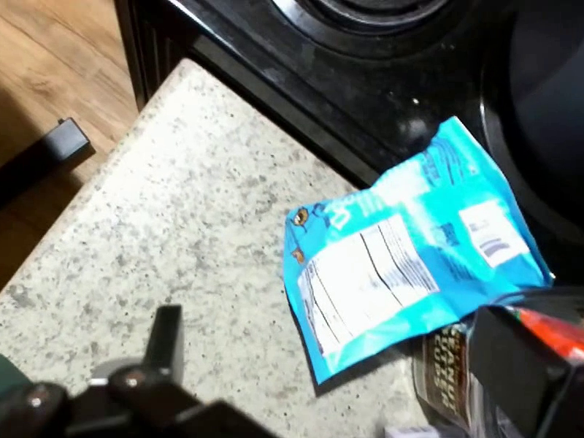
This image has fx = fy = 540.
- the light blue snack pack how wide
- About 10.4 centimetres
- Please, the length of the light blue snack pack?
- About 16.3 centimetres
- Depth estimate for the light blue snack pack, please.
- About 34.8 centimetres
